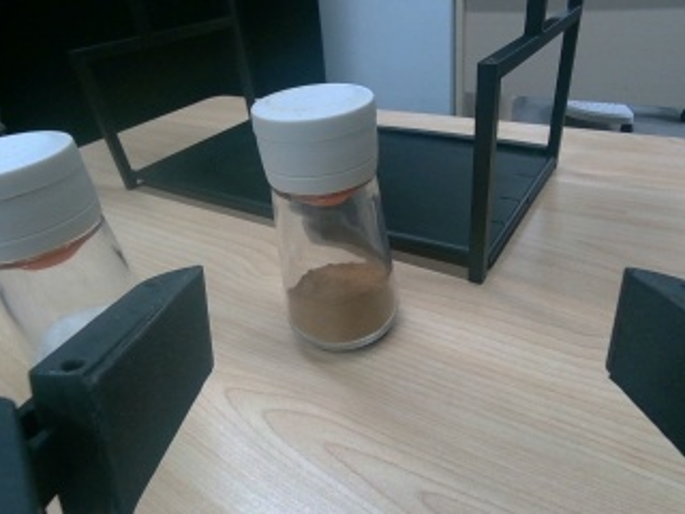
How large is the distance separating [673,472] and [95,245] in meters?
0.277

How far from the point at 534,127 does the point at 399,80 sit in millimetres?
1340

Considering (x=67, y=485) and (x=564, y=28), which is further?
(x=564, y=28)

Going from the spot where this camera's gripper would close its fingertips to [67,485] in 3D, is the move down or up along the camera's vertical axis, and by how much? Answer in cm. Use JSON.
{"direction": "down", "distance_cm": 2.5}

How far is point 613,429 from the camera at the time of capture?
215 millimetres

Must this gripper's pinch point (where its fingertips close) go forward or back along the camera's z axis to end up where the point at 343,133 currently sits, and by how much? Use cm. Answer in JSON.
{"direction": "forward", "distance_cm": 9.9}

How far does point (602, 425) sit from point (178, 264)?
32.5 cm

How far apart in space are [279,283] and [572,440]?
21.9cm

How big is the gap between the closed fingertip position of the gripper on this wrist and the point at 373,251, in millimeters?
145

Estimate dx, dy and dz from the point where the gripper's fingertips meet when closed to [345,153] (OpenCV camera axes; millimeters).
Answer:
(-13, -55, 104)

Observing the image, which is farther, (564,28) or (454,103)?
(454,103)

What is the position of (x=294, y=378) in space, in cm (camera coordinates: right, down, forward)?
(-2.8, 7.0, 27.2)

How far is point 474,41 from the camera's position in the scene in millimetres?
1587

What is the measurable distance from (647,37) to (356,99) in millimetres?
1583

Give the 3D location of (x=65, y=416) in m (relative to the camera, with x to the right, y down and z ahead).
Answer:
(-0.036, 0.021, 0.063)

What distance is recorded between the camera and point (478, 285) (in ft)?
1.053

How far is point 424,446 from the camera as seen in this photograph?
0.732 feet

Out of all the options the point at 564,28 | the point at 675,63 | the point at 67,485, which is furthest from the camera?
the point at 675,63

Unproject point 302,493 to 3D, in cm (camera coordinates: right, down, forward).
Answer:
(-1.8, 10.8, 21.2)

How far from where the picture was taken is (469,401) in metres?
0.241

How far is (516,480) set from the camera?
0.664ft

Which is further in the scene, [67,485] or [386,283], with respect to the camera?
[386,283]

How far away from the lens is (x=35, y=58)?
3.639 ft

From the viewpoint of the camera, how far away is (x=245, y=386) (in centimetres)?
27.1

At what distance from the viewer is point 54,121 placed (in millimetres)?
1168

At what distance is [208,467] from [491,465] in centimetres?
13.5

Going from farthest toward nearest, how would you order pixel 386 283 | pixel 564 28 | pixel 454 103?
pixel 454 103 → pixel 564 28 → pixel 386 283
